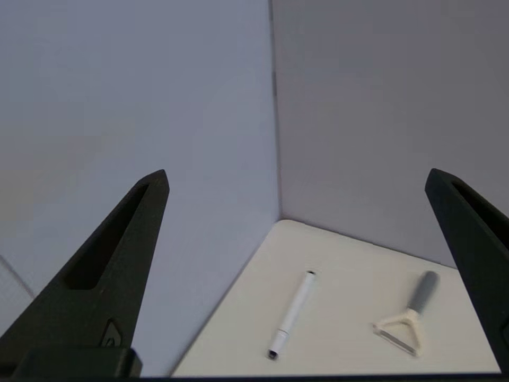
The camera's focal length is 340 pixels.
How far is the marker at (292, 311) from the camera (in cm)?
55.2
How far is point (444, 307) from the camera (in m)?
0.527
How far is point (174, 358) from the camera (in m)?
0.482
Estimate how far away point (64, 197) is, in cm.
27.7
